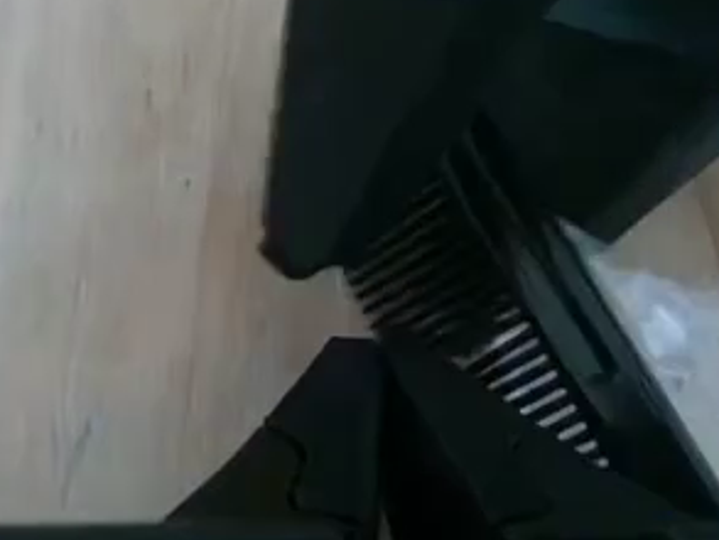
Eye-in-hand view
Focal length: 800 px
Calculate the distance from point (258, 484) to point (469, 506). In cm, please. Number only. 1.7
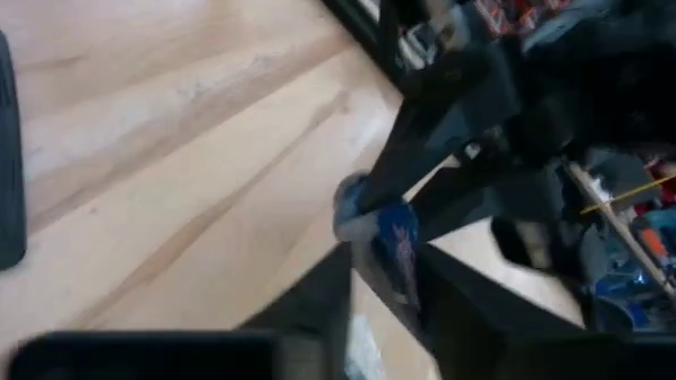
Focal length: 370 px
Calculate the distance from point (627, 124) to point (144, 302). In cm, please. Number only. 22.2
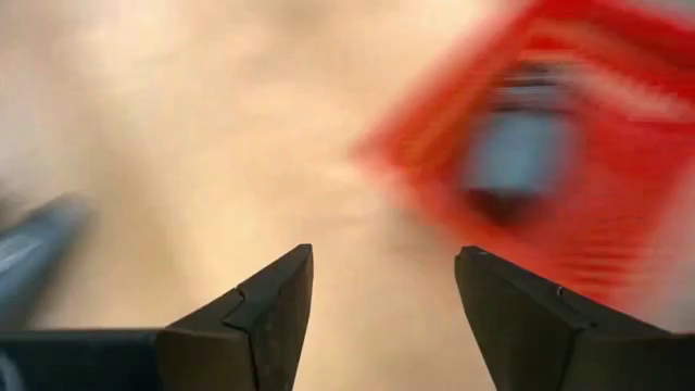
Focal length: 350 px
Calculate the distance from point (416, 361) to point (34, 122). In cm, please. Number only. 36.1
